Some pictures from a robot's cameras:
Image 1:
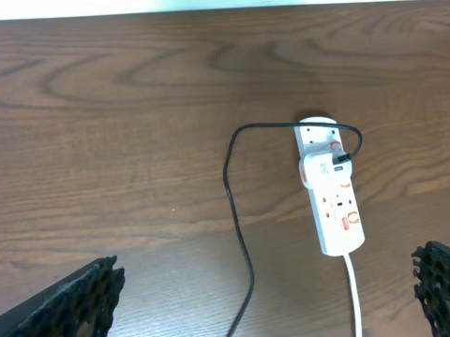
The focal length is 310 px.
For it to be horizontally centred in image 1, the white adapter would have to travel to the left.
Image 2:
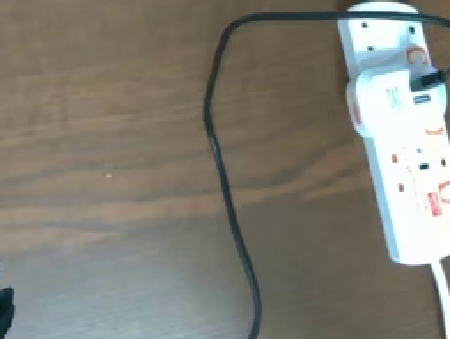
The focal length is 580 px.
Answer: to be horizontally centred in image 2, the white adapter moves left.
